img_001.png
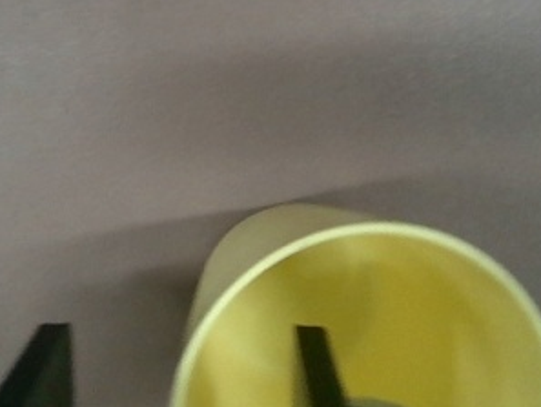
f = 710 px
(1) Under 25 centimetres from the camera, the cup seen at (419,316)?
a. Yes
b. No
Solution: a
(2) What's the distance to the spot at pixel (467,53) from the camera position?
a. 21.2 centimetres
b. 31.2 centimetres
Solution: a
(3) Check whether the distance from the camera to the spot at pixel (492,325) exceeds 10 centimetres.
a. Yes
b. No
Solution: a
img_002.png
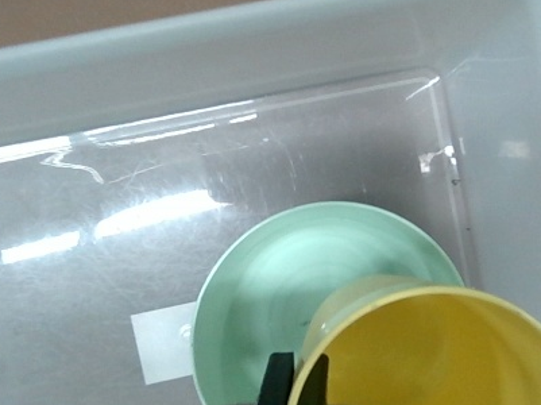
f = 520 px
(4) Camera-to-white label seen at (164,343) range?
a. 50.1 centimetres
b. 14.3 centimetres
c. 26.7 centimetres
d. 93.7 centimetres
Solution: c
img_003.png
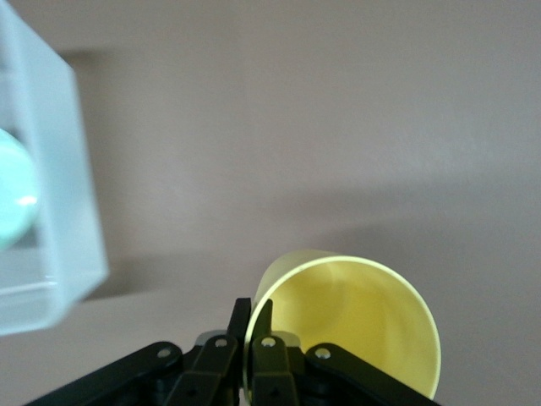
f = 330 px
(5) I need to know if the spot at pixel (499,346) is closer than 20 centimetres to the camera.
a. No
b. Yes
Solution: a
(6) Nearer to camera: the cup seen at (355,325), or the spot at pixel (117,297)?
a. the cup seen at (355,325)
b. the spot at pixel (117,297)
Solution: a
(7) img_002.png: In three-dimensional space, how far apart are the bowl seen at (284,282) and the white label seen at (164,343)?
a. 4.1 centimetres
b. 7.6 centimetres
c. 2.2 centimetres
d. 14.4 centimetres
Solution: b
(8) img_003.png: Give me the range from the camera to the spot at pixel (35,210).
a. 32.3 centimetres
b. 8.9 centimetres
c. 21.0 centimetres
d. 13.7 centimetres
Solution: a
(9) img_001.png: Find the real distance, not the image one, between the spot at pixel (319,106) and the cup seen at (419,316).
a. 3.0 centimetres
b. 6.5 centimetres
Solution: b
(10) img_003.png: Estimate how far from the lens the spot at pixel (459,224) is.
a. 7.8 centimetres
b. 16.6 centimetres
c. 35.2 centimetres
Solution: c
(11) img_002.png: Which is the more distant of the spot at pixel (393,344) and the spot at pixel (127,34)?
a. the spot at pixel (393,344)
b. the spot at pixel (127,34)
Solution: a
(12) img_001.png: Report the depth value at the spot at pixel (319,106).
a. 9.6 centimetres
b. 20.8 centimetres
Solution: b
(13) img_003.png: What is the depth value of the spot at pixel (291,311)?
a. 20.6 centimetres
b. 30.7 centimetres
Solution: a
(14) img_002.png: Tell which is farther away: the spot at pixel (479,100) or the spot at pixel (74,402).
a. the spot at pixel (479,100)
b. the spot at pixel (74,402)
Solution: b
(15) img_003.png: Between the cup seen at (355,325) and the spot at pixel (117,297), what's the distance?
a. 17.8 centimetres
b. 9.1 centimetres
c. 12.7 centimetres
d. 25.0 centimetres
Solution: d
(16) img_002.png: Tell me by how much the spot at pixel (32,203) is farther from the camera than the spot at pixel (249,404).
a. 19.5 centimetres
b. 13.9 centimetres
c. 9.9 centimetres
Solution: b
